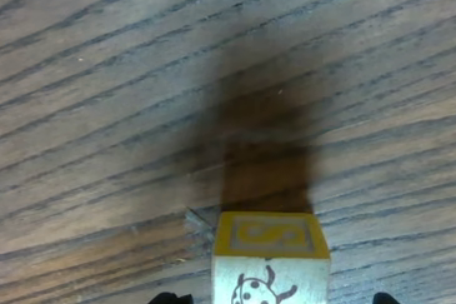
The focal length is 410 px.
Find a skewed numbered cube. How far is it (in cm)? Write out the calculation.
Pixel: (271, 252)
Endpoints: (213, 285), (327, 285)
Size in pixels = 327 - 213 = 114 px
Real size ≈ 2.9 cm
Distance = focal length * real size / size in pixels = 410 * 2.9 / 114 = 10.4 cm
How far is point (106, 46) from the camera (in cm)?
11.5
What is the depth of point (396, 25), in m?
0.114
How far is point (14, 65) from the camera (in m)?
0.116
